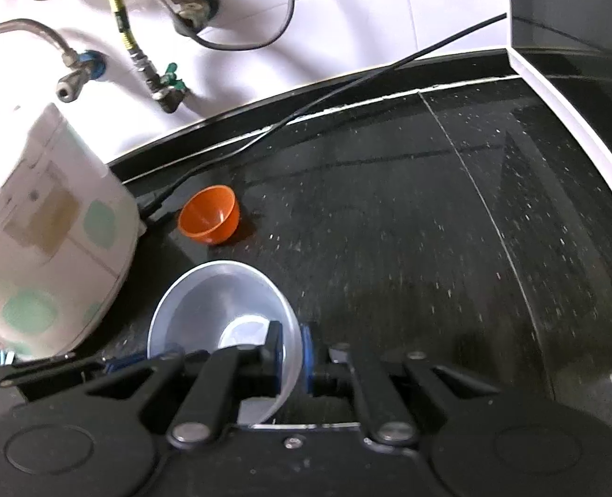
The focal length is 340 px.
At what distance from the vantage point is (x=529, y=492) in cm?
3.5

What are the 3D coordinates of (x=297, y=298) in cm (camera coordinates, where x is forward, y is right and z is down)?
(29.3, -0.7, 4.2)

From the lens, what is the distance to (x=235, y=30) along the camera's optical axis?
1.165 ft

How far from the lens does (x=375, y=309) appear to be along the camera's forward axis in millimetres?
267

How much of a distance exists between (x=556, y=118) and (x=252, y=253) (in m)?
0.397

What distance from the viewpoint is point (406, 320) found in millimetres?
254

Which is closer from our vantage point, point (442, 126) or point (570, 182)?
point (570, 182)

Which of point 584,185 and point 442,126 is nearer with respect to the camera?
point 584,185

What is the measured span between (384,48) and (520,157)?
0.219 metres

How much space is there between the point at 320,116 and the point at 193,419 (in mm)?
441

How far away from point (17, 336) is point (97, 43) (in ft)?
1.189

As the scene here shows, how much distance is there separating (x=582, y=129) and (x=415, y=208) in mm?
197

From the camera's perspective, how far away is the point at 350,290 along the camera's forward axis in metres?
0.283

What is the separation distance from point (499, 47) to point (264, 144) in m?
0.361

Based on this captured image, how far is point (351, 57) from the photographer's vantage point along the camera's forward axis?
1.306 ft

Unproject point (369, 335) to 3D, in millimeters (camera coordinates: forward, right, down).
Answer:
(256, 48, 66)

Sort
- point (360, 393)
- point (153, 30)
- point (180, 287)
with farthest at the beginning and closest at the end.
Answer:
point (153, 30), point (180, 287), point (360, 393)

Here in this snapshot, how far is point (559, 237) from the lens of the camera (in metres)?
0.247

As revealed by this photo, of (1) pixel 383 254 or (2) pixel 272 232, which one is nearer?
(1) pixel 383 254

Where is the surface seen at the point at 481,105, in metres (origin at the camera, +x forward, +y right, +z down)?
(0.372, 0.222, -0.178)

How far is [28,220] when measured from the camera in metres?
0.222

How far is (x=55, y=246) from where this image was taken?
25.3cm

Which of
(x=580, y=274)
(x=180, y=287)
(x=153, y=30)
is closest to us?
(x=180, y=287)
